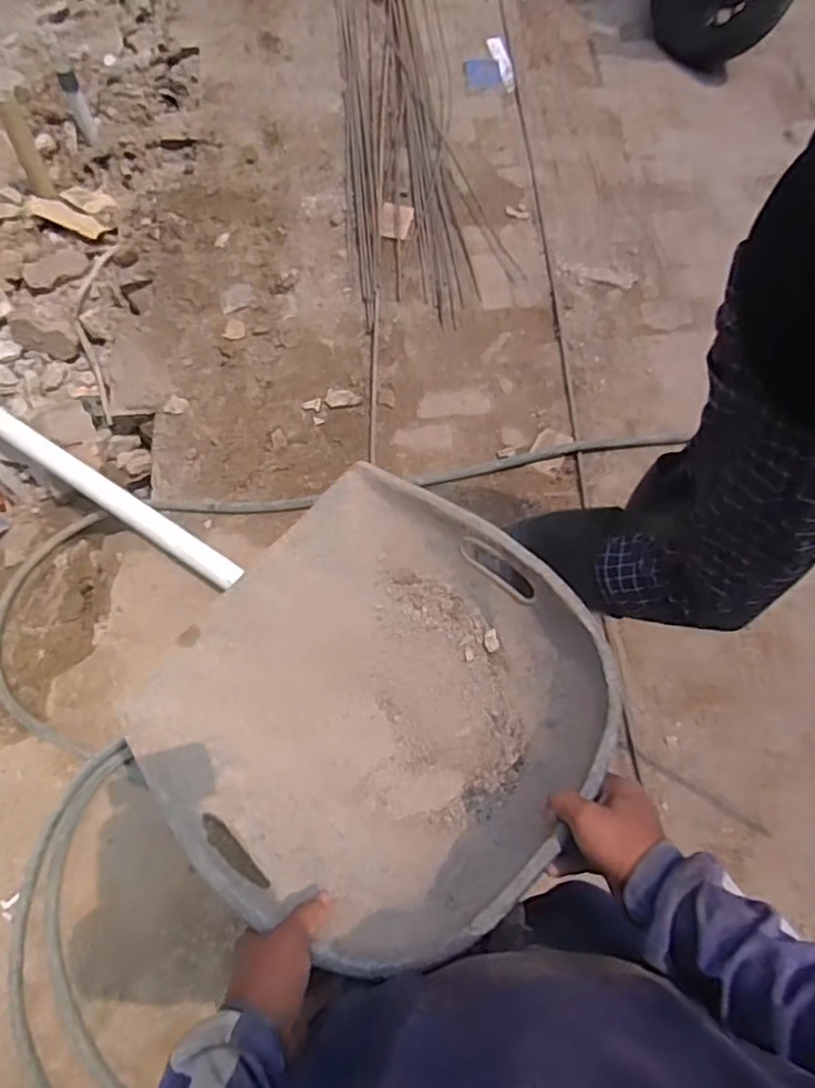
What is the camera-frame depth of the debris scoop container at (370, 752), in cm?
62.9
